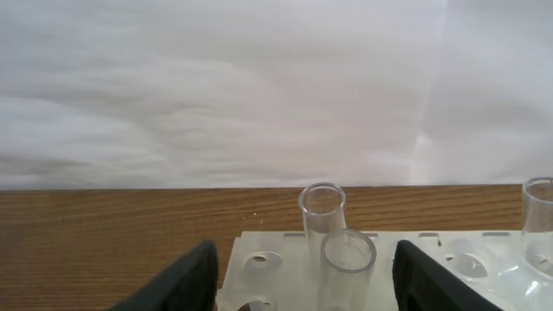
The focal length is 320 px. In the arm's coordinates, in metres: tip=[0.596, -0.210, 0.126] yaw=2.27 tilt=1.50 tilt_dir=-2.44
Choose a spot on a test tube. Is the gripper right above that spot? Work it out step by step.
Test tube: pixel (348, 255)
Spot straight below the gripper: below the image
Error right in the image ≈ 0.016 m
Error up in the image ≈ 0.035 m
Image right, in the arm's axes = (cos(yaw), sin(yaw)) = (cos(2.27), sin(2.27)) = (-0.644, 0.765)
Image up, in the arm's axes = (-sin(yaw), cos(yaw)) = (-0.765, -0.644)
Move = error right × image right + error up × image up = 0.016 × (-0.644, 0.765) + 0.035 × (-0.765, -0.644) = (-0.037, -0.010) m
New position = tip + move = (0.596, -0.210) + (-0.037, -0.010) = (0.559, -0.220) m
Distance to move = √((-0.037)² + (-0.010)²) = 0.038 m
Lined up (within 0.02 m)? 0.038 ≥ 0.02, so no
